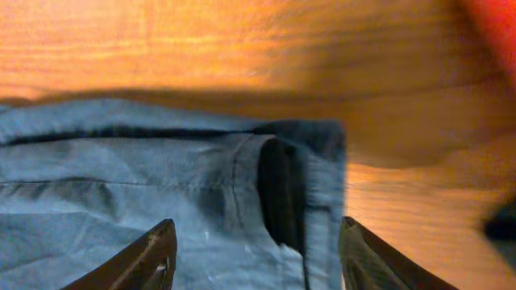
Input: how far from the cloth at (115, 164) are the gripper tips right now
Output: 12.2cm
